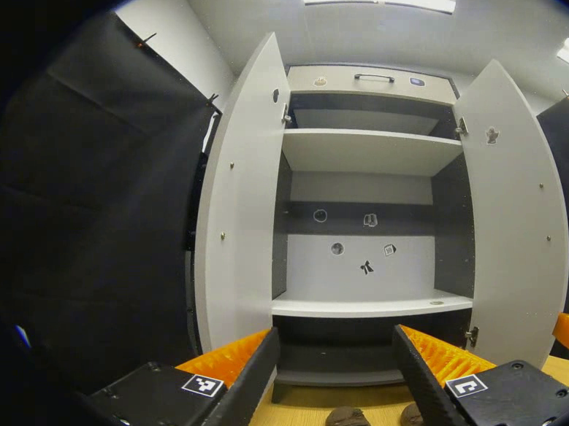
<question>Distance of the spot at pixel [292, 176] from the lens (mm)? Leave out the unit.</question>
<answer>782</answer>
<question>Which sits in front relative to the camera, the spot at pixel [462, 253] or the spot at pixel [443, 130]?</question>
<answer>spot at pixel [462, 253]</answer>
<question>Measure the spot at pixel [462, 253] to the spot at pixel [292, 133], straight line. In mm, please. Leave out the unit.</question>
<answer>553</answer>
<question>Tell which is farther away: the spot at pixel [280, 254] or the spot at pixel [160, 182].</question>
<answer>spot at pixel [160, 182]</answer>
